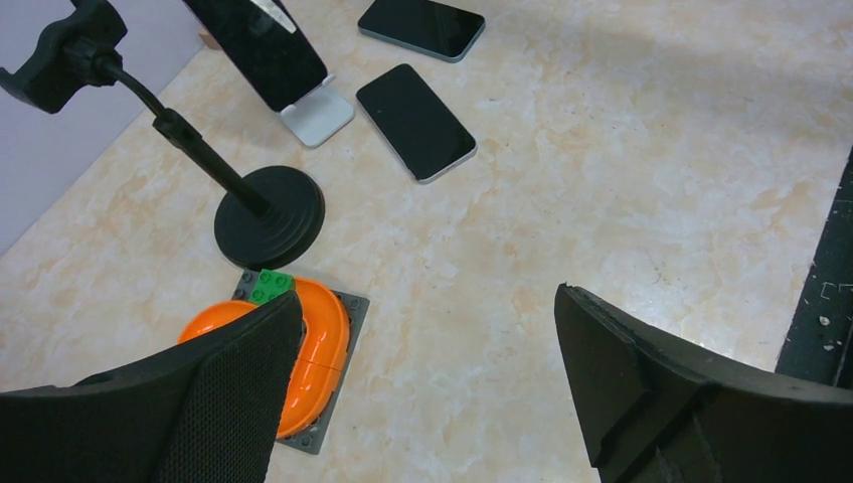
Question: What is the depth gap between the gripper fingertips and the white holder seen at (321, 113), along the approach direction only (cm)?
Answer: 33.3

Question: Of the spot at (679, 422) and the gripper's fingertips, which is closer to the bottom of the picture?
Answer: the spot at (679, 422)

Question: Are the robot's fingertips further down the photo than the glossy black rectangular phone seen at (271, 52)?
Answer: yes

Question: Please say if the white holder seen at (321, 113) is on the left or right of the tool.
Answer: left

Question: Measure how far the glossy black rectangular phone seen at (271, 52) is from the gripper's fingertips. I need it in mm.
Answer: 362

